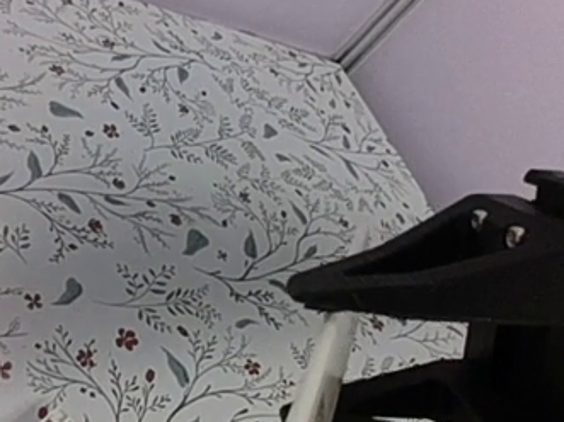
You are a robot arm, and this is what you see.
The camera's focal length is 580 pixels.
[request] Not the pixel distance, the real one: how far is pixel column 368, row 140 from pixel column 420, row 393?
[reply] Somewhere around 665 mm.
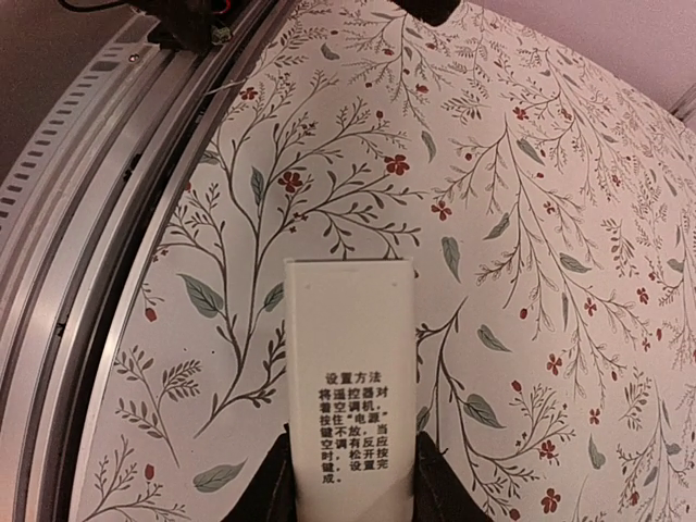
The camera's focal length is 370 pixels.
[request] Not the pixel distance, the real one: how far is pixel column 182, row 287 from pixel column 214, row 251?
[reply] Somewhere around 29 mm.
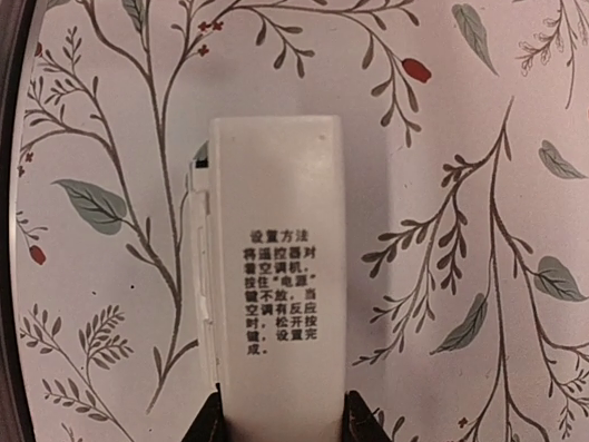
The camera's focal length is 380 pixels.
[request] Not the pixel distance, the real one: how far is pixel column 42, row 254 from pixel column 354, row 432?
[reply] Somewhere around 122 mm.
